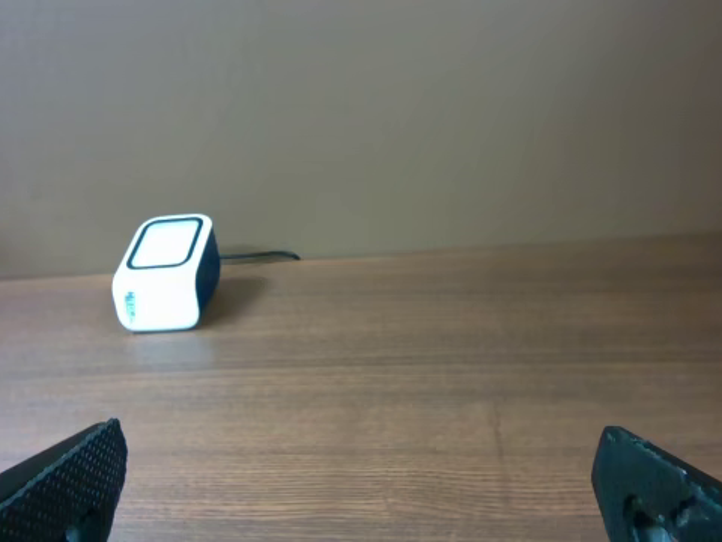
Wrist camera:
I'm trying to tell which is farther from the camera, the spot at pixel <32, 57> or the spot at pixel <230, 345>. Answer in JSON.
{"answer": "spot at pixel <32, 57>"}
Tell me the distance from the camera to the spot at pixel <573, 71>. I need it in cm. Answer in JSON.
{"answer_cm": 52.1}
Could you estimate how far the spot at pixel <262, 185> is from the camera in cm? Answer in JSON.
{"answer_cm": 60.3}
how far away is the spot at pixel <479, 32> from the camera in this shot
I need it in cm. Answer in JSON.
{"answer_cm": 50.8}
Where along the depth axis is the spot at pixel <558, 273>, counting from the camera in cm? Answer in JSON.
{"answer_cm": 54.5}
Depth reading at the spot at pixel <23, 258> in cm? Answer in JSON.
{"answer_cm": 67.0}
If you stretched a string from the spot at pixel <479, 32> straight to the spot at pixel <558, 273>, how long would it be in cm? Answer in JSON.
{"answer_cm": 27.3}
